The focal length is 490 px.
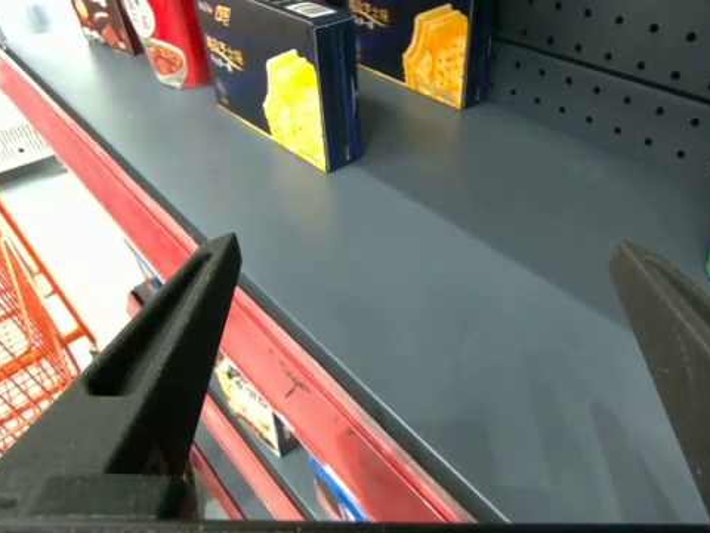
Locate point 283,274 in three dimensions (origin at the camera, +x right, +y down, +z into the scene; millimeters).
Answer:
(-42, 5, 297)

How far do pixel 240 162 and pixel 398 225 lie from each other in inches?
5.61

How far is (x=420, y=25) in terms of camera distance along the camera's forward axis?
1.390 ft

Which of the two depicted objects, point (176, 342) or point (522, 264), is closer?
point (176, 342)

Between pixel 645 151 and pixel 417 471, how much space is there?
30.4 cm

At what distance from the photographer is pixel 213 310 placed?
10.8 cm

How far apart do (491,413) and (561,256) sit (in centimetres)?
12.6

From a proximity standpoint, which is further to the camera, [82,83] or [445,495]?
[82,83]

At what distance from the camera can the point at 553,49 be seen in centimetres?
37.7

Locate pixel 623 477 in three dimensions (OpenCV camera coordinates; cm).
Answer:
(11.7, 9.2, 20.2)

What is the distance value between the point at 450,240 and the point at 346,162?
113mm

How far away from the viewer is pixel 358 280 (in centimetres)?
29.1

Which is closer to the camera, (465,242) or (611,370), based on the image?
(611,370)

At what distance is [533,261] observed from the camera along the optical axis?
298mm

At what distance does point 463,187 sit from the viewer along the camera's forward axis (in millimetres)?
355

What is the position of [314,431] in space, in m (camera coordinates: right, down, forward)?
(-0.021, 0.087, 0.260)

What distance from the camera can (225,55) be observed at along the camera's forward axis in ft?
1.308

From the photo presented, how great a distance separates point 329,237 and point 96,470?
0.257m

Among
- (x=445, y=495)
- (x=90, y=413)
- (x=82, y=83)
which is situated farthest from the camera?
(x=82, y=83)

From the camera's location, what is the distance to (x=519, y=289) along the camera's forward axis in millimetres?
282

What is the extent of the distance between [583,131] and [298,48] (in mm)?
238

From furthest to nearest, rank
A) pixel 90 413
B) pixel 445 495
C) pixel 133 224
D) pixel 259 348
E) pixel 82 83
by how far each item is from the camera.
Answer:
pixel 82 83 > pixel 133 224 > pixel 259 348 > pixel 445 495 > pixel 90 413

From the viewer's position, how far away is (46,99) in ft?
1.523
